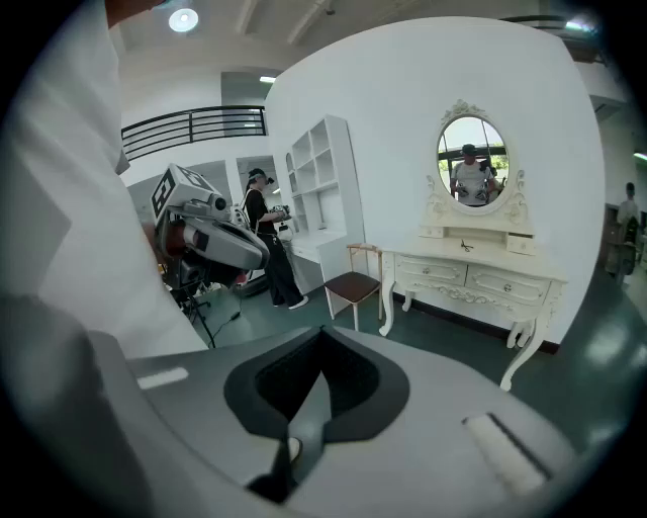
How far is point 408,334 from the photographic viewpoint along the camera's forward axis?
108.3 centimetres

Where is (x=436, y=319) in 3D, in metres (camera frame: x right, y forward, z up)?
(0.997, 1.123, -0.557)

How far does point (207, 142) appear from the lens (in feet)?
6.714

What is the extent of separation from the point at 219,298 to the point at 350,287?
7.511 ft

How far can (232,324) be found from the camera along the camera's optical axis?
1.635 m

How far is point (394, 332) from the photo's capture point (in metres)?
1.142

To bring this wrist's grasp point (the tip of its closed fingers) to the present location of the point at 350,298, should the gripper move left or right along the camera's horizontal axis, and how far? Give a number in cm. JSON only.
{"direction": "right", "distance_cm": 19.9}

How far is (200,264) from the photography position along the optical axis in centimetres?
15.8

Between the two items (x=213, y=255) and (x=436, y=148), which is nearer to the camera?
(x=213, y=255)

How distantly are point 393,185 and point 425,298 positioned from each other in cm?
105.1

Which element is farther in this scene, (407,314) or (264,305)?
(264,305)

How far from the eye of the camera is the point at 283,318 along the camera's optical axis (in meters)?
1.628

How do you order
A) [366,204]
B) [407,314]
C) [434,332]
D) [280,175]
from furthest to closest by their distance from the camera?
[280,175] → [366,204] → [407,314] → [434,332]

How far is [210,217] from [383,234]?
1.468 meters

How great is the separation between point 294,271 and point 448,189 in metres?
1.757

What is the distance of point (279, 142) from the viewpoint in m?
2.309

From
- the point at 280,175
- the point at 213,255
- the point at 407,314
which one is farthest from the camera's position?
the point at 280,175

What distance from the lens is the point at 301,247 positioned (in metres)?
1.485

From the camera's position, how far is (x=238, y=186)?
254.5cm

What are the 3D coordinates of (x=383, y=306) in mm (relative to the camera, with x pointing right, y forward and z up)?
(556, 1335, -462)

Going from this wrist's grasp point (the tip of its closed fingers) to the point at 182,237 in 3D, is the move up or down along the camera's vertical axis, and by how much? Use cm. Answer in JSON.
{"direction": "up", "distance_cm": 7.4}

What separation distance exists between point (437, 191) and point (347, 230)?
32.73 inches

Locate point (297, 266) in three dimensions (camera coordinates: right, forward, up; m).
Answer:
(-0.327, 1.873, -0.125)

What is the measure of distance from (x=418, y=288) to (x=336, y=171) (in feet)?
3.822

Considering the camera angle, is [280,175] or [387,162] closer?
[387,162]

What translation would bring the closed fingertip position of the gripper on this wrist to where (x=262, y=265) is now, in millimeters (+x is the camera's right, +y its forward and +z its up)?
(-61, 54, 43)

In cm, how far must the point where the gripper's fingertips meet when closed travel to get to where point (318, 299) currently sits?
179.0
